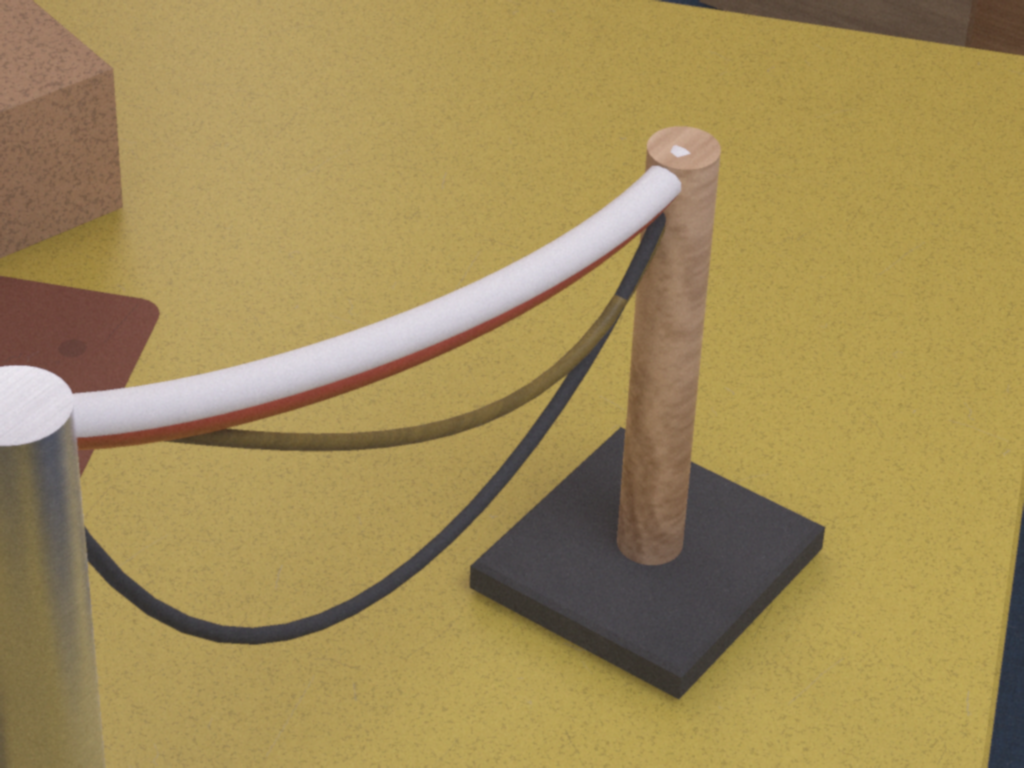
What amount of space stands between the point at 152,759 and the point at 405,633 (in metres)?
0.104

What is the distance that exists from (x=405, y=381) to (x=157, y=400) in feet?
1.345

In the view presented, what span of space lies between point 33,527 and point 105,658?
0.332m

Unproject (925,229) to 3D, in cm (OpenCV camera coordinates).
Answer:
(17.4, -6.5, 121.6)

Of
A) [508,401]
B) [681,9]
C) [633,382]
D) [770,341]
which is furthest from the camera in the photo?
[681,9]

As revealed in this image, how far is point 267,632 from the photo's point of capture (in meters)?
0.826

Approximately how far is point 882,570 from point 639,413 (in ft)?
0.417

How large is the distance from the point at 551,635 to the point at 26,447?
0.386 m

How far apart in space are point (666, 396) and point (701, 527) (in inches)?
3.32

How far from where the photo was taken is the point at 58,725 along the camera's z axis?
2.399 ft

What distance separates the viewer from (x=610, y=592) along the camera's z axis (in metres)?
1.022

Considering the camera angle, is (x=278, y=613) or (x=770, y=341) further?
(x=770, y=341)

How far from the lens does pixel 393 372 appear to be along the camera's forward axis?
0.817 metres

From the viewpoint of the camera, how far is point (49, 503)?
0.684 meters

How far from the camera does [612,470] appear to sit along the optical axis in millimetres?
1072

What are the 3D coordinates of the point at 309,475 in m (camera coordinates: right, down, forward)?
(-0.076, 0.034, 1.087)

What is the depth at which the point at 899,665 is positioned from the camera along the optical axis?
3.348 ft

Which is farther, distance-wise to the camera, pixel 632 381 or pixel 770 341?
pixel 770 341

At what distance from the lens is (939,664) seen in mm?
1021

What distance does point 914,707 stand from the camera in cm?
100.5

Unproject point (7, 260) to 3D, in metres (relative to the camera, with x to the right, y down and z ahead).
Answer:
(-0.206, -0.051, 1.181)

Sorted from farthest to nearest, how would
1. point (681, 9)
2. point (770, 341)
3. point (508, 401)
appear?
point (681, 9) > point (770, 341) > point (508, 401)
